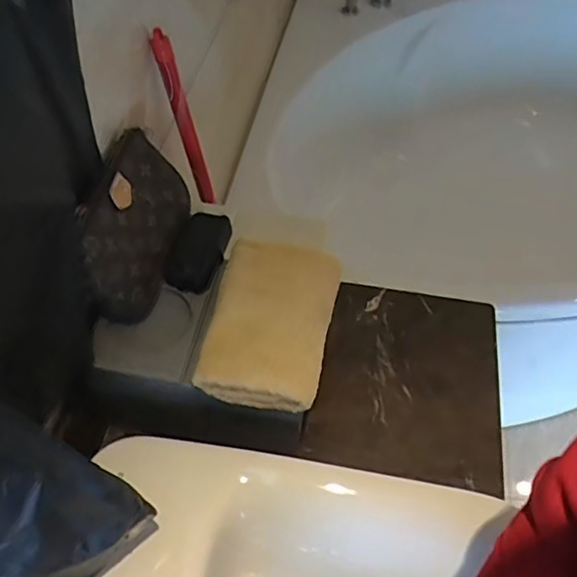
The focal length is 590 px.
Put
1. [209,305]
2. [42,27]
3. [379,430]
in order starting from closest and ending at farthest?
[42,27] → [209,305] → [379,430]

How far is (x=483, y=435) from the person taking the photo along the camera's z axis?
2.335 ft

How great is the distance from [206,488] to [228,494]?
0.022 m

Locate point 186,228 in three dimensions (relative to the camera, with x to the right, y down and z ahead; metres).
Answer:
(-0.121, -0.071, 0.696)

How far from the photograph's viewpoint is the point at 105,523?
0.433m

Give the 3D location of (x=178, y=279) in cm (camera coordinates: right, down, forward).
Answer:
(-12.1, -1.0, 65.0)

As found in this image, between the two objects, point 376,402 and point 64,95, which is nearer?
point 64,95

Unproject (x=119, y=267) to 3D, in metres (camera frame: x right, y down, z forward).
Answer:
(-0.168, -0.021, 0.587)

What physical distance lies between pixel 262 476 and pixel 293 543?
0.231 feet

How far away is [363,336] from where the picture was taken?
0.783m

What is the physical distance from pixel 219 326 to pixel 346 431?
22.0 cm

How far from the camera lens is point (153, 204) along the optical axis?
67.1cm

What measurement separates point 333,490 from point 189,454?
0.468 ft

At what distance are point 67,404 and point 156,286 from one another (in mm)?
148

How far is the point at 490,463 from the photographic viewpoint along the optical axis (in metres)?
0.692

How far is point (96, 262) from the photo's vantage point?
0.559m

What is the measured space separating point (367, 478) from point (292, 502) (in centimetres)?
7.6

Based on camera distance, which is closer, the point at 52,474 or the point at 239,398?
the point at 52,474

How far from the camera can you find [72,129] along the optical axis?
1.810 ft

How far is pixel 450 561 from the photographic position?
21.49 inches

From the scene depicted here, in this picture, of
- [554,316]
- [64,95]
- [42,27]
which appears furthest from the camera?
[554,316]

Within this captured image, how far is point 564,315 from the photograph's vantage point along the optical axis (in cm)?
116.1
